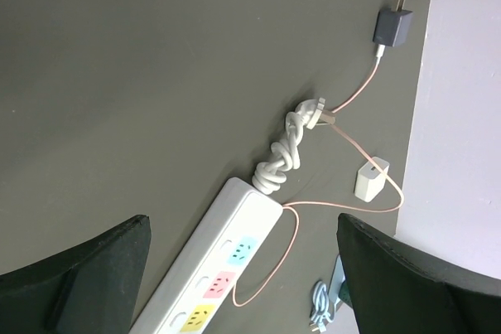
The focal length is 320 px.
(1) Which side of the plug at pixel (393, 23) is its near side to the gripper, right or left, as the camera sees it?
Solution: Left
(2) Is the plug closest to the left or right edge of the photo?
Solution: Right
